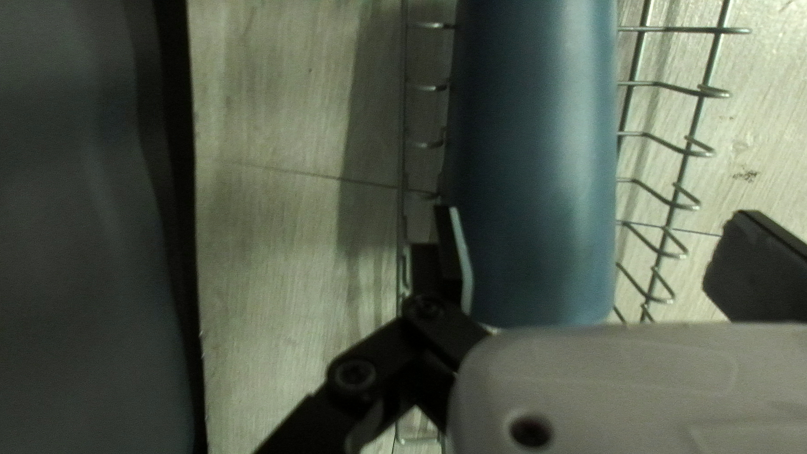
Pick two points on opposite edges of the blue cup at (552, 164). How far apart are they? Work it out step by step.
Actual span ≈ 7.5 cm
Edges: (445, 164), (616, 164)
Span in the image = 616 − 445 = 171 px
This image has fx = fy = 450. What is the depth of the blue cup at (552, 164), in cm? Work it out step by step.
Distance from the camera = focal length × actual span / span in the image = 450 × 7.5 / 171 = 19.7 cm
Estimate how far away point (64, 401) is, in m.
0.257
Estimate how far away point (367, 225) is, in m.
0.298
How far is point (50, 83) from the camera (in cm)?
24.5
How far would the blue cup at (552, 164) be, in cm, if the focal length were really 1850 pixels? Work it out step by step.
Distance from the camera = focal length × actual span / span in the image = 1850 × 7.5 / 171 = 81.1 cm
